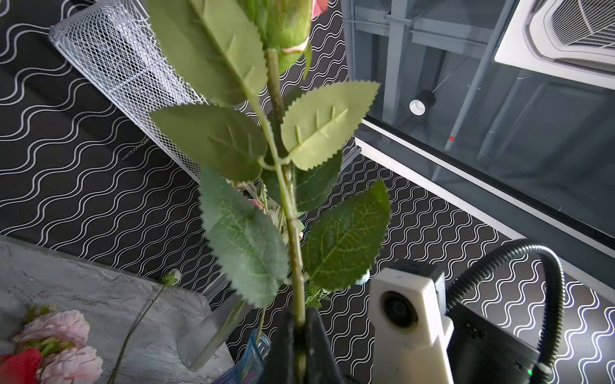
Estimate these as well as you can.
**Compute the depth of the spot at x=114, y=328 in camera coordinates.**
Its depth is about 41.2 centimetres.

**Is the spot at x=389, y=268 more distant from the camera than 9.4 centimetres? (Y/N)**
Y

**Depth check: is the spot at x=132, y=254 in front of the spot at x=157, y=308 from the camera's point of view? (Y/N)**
N

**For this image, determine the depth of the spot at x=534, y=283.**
Roughly 64.3 centimetres.

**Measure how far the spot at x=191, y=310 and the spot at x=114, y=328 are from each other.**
Looks like 24.4 centimetres.

